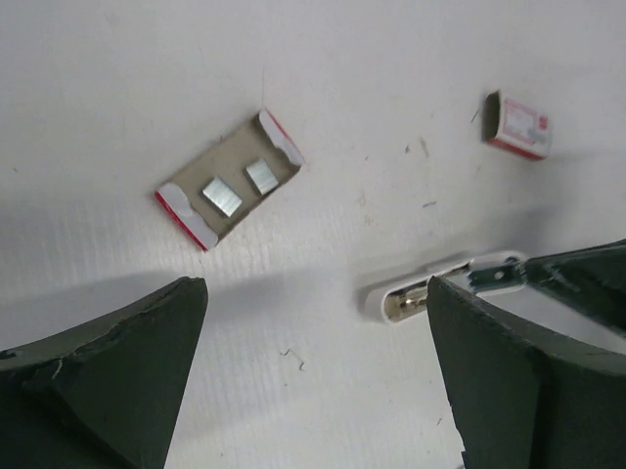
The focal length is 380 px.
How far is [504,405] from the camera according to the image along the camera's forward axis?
8.7cm

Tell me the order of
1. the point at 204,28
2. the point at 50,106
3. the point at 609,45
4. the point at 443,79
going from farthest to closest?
1. the point at 609,45
2. the point at 443,79
3. the point at 204,28
4. the point at 50,106

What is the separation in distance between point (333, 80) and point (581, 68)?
291 mm

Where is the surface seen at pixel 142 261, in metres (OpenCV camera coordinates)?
(-0.082, 0.011, 0.184)

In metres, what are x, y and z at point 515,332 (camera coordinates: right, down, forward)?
(0.047, 0.022, 0.089)

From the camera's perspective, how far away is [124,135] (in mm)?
182

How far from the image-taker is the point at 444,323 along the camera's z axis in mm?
128

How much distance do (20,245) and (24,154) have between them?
1.54 inches

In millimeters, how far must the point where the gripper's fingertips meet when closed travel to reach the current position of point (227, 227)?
69

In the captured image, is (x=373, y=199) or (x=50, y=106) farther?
(x=373, y=199)

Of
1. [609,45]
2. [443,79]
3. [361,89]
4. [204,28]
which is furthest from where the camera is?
[609,45]

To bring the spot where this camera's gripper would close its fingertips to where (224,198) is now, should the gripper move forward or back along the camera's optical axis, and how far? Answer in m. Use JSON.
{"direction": "forward", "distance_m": 0.046}

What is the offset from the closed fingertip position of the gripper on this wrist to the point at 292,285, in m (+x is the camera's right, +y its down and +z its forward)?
(-0.012, 0.009, 0.071)

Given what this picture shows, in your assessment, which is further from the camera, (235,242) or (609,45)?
(609,45)

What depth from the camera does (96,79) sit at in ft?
0.581

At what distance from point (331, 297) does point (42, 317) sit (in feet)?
0.475

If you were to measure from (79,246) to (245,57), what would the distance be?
13.1 cm

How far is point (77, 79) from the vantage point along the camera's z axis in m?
0.174

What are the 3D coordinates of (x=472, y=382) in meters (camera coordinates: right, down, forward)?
(0.044, 0.039, 0.104)

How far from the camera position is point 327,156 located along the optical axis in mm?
234

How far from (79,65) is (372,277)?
19.3 centimetres

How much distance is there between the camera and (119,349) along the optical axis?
87 mm

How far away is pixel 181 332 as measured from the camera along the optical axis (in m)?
0.125

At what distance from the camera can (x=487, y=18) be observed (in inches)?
12.14

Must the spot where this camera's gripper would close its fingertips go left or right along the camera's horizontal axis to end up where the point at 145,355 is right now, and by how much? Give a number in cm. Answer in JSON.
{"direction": "left", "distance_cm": 4.4}

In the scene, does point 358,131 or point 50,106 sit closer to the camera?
point 50,106

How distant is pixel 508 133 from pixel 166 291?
0.279 metres
